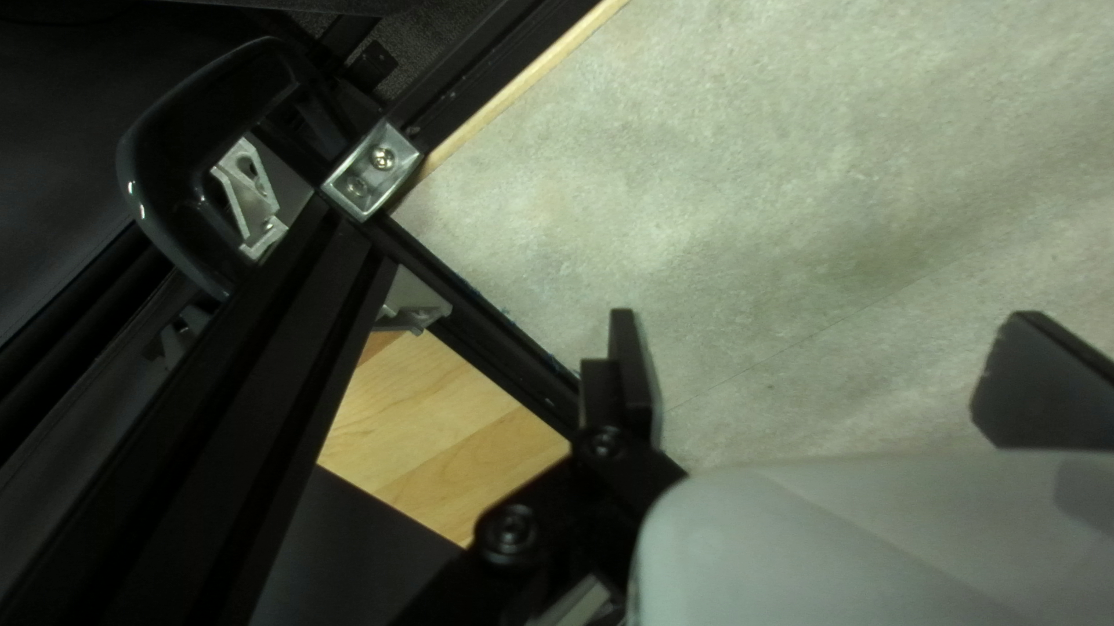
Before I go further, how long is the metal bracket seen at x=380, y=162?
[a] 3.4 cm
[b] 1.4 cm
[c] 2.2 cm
a

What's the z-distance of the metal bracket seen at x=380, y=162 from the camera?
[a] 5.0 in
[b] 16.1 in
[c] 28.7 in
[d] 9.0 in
d

